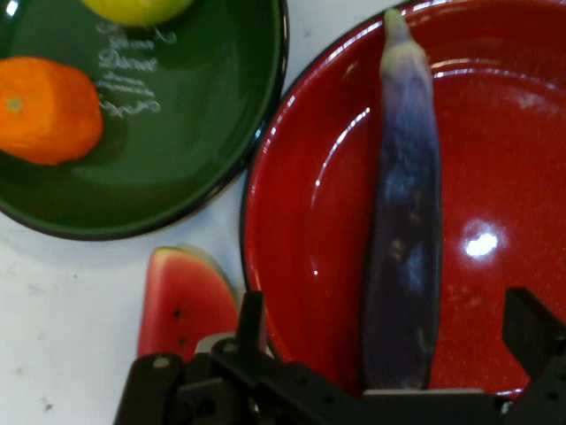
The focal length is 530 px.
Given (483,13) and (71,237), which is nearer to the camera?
(483,13)

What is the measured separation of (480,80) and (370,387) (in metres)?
0.176

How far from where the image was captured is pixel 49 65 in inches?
12.07

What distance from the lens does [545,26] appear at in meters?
0.269

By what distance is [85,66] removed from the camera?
0.347m

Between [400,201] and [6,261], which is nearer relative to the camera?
[400,201]

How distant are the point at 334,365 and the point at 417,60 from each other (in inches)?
6.60

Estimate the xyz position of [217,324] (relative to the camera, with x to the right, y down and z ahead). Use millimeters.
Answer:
(-34, 59, 281)

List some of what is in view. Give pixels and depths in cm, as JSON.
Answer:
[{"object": "eggplant", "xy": [402, 238], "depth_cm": 26.8}, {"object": "watermelon slice", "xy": [181, 305], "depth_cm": 25.9}]

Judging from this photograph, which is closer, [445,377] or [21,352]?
[445,377]

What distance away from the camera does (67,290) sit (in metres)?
0.341

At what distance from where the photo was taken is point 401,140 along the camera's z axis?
0.871 ft

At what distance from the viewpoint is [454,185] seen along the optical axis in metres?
0.300

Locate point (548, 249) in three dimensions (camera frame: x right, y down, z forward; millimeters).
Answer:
(142, 20, 289)

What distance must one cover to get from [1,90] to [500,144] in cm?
27.9

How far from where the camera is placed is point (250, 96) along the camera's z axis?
1.034 feet

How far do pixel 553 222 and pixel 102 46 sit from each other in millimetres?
289

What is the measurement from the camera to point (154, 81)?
33.8cm
